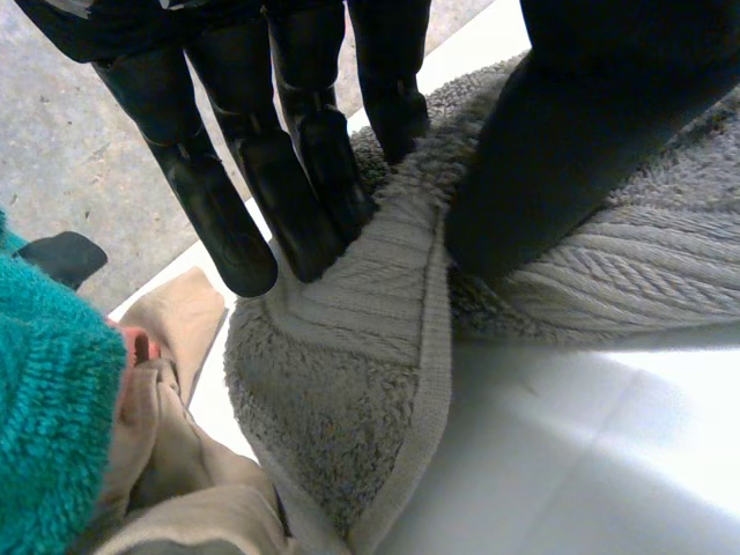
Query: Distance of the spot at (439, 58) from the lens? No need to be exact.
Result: about 62 cm
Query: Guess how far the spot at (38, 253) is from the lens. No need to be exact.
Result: about 17 cm
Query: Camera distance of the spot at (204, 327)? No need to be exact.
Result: about 26 cm
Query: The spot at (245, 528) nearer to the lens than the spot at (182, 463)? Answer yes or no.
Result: yes
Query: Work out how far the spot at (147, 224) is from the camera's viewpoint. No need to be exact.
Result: about 54 cm
